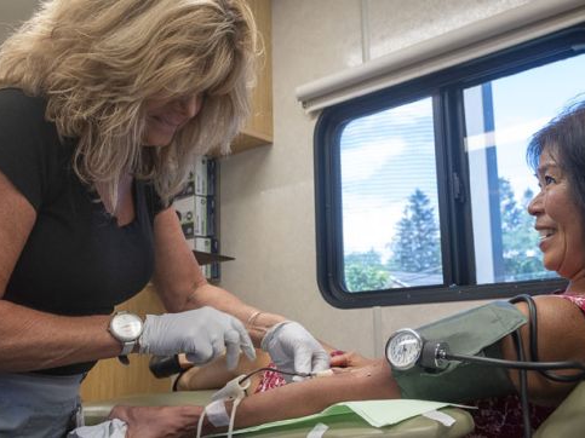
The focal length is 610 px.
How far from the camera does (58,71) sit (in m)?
1.01

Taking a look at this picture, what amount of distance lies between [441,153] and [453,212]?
10.6 inches

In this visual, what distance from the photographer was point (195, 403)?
1498 millimetres

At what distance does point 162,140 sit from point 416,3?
6.23 ft

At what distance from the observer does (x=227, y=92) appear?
1.23 meters

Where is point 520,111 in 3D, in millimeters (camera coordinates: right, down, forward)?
(948, -446, 2502)

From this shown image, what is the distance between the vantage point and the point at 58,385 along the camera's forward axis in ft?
3.36

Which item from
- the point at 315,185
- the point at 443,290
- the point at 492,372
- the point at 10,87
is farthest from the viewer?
the point at 315,185

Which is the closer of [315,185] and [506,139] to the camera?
[506,139]

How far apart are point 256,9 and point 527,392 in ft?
9.48

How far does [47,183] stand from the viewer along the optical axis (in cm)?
96

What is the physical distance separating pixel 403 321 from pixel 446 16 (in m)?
1.32

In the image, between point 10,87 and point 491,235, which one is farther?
point 491,235

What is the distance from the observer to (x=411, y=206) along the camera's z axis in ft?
9.21

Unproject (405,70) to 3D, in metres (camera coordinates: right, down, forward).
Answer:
(0.50, -0.66, 2.67)

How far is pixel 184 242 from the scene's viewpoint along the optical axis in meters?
1.42

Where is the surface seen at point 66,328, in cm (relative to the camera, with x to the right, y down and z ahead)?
(-34, 17, 92)

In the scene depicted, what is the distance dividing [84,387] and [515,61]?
83.6 inches

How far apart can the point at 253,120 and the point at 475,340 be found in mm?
2442

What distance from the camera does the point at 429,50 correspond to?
2526 millimetres

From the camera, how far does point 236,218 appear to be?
3390 mm

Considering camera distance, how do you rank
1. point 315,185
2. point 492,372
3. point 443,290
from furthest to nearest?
point 315,185
point 443,290
point 492,372

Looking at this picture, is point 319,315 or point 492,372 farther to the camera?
point 319,315
